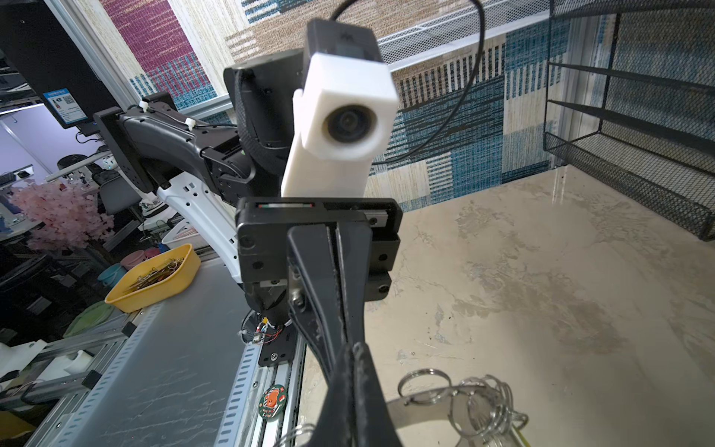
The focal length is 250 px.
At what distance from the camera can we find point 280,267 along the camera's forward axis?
15.0 centimetres

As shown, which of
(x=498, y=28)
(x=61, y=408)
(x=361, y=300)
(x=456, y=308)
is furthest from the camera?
(x=61, y=408)

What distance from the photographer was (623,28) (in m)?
0.476

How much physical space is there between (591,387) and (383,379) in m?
0.267

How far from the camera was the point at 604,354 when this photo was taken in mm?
334

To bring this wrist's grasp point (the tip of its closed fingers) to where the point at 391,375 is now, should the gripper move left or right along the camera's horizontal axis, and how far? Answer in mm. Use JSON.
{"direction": "right", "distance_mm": 61}

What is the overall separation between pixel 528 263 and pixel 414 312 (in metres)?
0.232

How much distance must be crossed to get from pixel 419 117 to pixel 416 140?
0.056 m

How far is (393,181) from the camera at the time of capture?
740 mm

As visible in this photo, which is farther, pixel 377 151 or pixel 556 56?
pixel 556 56

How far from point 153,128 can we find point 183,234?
71.4 cm

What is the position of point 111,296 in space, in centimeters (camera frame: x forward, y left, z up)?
(73.6, 71.1, -20.9)

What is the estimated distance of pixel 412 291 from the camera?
504 mm

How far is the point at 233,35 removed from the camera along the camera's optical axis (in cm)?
54.8

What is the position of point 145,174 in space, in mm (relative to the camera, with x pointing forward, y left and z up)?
(370, 307, 63)

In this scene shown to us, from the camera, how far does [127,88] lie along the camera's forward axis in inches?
23.46

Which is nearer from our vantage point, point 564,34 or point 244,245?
point 244,245

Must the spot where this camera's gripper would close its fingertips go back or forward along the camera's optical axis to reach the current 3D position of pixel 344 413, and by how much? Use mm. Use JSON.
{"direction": "back", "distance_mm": 30}

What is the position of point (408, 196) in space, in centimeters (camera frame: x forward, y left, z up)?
(76.6, -16.6, 6.9)

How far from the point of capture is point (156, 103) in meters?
0.358

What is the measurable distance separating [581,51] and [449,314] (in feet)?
2.033

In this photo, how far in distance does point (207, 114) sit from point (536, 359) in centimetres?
79.9

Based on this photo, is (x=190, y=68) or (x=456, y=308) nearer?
(x=456, y=308)

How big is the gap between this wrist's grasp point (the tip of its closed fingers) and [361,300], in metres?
0.027

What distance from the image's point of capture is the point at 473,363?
1.230 ft

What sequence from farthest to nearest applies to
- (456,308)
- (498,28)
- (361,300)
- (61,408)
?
(61,408), (498,28), (456,308), (361,300)

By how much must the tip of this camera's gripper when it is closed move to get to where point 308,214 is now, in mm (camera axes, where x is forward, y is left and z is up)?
(51, 25, 54)
